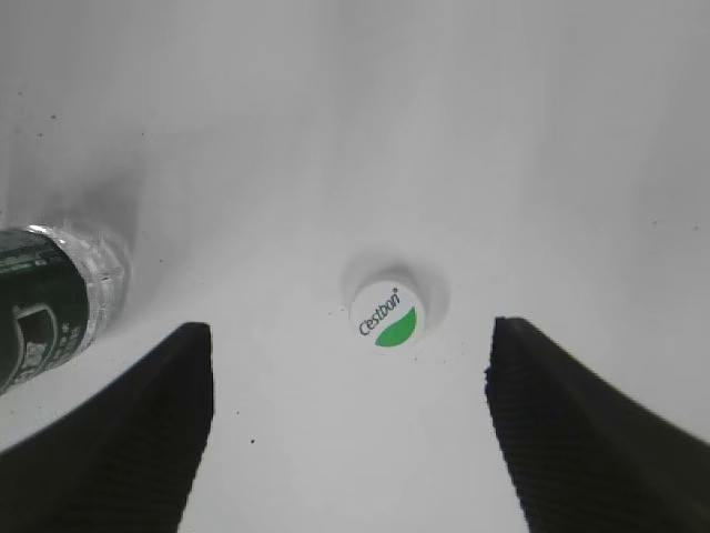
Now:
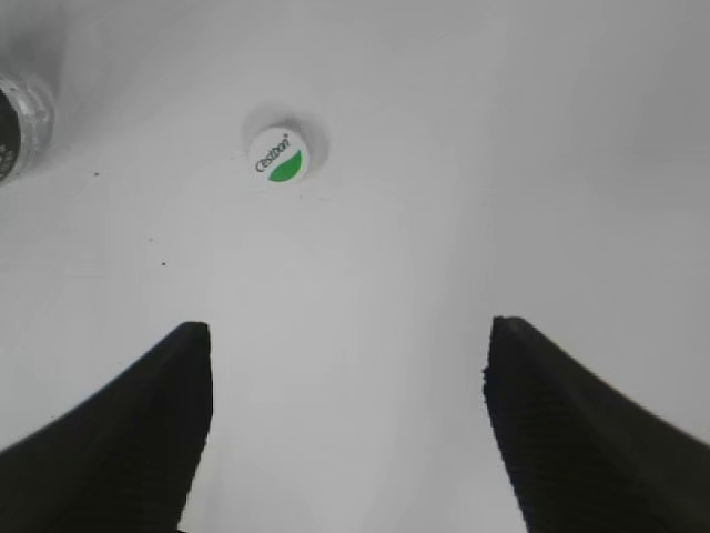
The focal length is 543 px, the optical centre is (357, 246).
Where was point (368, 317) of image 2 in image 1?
[508, 515]
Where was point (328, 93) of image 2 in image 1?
[448, 233]
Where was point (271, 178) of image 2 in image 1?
[378, 342]
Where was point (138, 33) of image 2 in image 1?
[222, 176]
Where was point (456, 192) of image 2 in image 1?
[626, 353]
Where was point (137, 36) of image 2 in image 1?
[221, 178]
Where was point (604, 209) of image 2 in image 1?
out of view
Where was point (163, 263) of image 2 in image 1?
[252, 441]
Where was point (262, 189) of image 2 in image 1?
[366, 349]
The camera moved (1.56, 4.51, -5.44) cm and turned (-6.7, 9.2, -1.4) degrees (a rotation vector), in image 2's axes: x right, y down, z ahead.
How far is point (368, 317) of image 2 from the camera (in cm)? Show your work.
In image 1: (508, 515)
Lens distortion: small
Without the rotation = (508, 515) rotated by (6.7, -9.2, 1.4) degrees = (407, 436)
Shift in y = 436 - 317 = 119 px
Pixels from centre = 436 - 246 = 190 px
Depth = (focal length × move down - pixels from centre × move ahead) / shift = (543 × 4.51 - 190 × (-5.44)) / 119 = (2448.93 - (-1033.6)) / 119 = 3482.53 / 119 = 29.3 cm
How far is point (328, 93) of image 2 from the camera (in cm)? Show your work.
In image 1: (448, 233)
Lens distortion: small
Without the rotation = (448, 233) rotated by (6.7, -9.2, 1.4) degrees = (361, 171)
Shift in y = 171 - 93 = 78 px
Pixels from centre = 171 - 246 = -75 px
Depth = (focal length × move down - pixels from centre × move ahead) / shift = (543 × 4.51 - (-75) × (-5.44)) / 78 = (2448.93 - 408) / 78 = 2040.93 / 78 = 26.2 cm
